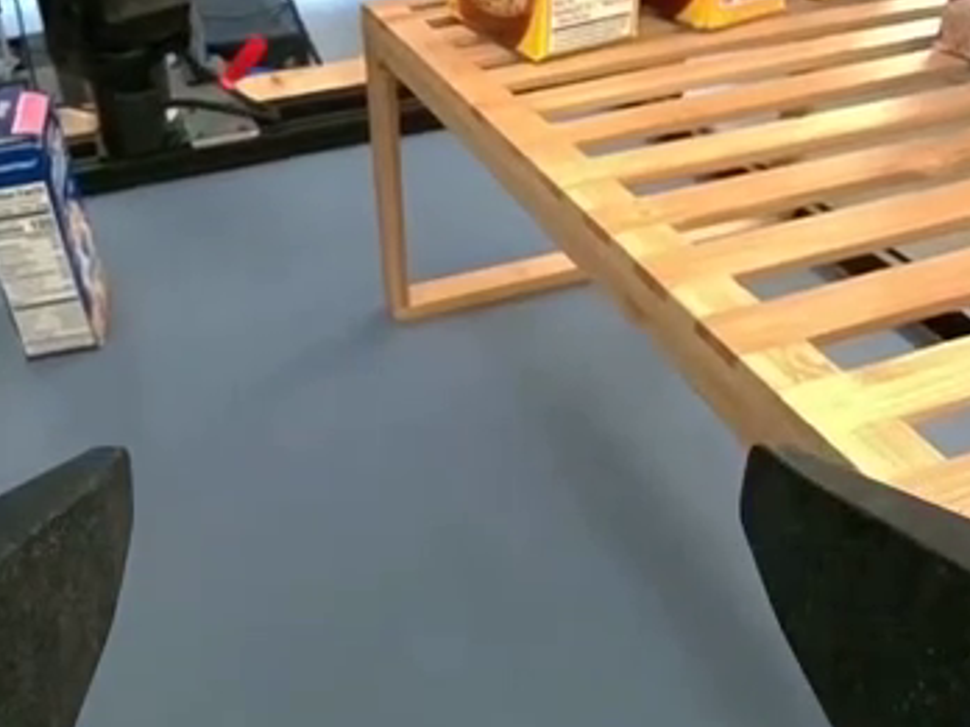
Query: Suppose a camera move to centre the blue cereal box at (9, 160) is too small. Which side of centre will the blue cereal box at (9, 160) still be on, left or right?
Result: Left
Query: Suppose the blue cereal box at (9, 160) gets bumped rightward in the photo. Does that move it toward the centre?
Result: Yes
